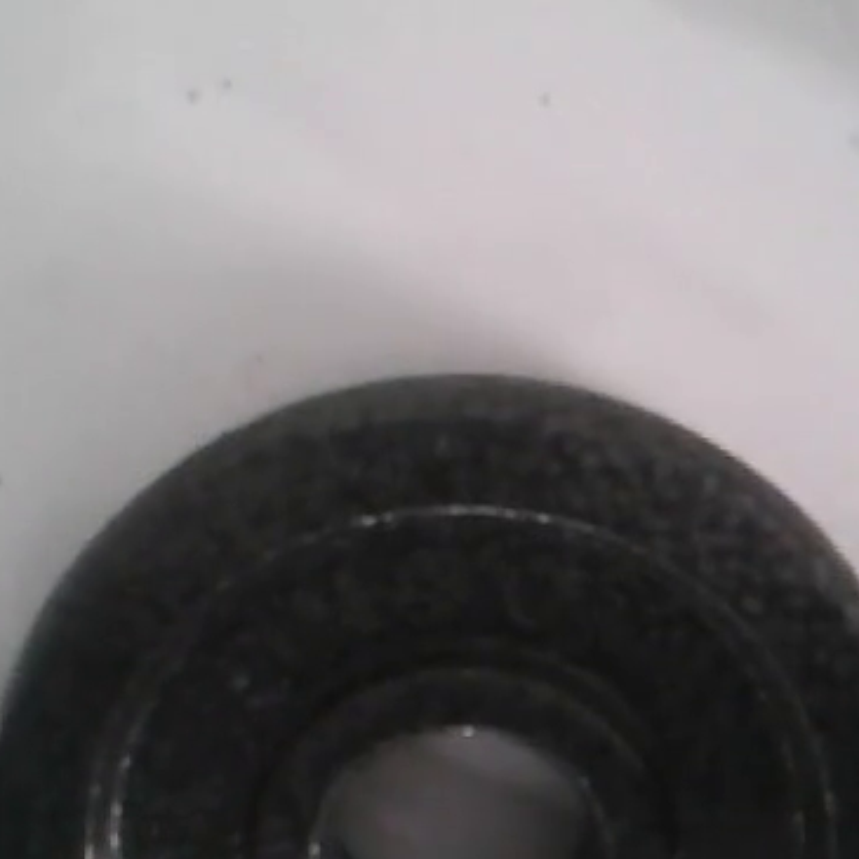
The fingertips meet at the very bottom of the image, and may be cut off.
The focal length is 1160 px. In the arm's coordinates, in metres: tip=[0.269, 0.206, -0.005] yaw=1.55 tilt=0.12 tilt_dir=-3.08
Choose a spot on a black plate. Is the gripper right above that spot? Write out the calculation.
Black plate: at (683, 702)
Spot straight below the gripper: (485, 821)
Gap right in the picture: about 0.017 m
Gap up in the picture: about 0.019 m
Picture right, in the arm's axes = (cos(yaw), sin(yaw)) = (cos(1.55), sin(1.55)) = (0.021, 1.000)
Picture up, in the arm's axes = (-sin(yaw), cos(yaw)) = (-1.000, 0.021)
Move = gap right * picture right + gap up * picture up = 0.017 * (0.021, 1.000) + 0.019 * (-1.000, 0.021) = (-0.019, 0.017) m
Target = tip + move = (0.269, 0.206) + (-0.019, 0.017) = (0.250, 0.223) m
Distance to move = sqrt((-0.019)^2 + 0.017^2) = 0.025 m
Lined up (within 0.02 m)? 0.025 >= 0.02, so no
